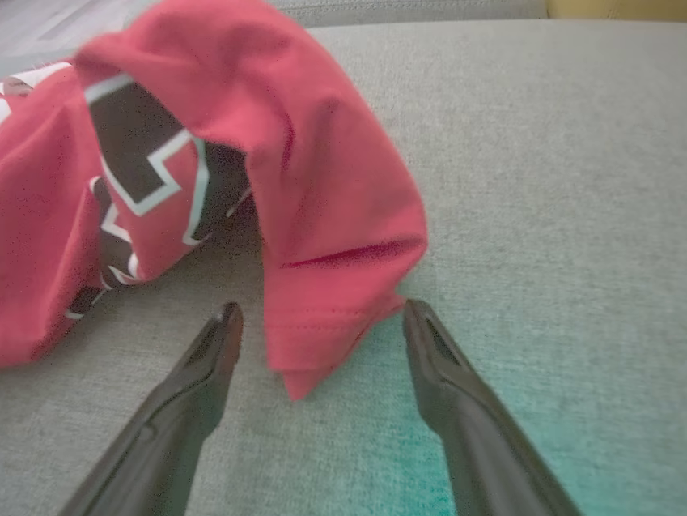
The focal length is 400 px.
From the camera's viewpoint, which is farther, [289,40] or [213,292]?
[213,292]

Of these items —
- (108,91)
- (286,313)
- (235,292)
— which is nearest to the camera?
(108,91)

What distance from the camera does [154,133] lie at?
0.091 metres

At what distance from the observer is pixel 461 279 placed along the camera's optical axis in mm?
144

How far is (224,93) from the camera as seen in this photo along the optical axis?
0.092 metres

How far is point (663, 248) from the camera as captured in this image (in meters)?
0.149

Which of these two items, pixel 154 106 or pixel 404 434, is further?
pixel 404 434

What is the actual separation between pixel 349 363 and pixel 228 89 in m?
0.086

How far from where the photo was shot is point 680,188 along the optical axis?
168 millimetres

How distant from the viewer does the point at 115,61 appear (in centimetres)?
8.4

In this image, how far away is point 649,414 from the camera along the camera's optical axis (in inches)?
4.50

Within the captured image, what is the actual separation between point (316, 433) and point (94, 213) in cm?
9.7

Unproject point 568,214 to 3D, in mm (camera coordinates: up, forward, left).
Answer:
(17, 161, -87)

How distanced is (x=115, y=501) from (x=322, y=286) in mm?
71

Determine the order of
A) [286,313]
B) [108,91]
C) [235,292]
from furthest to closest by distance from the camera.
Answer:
[235,292] → [286,313] → [108,91]

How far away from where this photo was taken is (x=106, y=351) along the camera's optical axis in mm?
136

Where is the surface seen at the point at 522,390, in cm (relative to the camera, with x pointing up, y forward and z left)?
(-4.0, 12.0, -5.3)

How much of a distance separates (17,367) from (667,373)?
0.715 ft

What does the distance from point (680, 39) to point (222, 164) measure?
32.5cm

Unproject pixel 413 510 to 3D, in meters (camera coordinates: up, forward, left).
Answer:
(-0.067, 0.103, -0.019)

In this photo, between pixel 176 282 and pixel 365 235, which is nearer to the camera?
pixel 365 235

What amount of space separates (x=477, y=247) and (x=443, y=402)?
8.5 cm

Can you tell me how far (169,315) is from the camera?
0.470ft
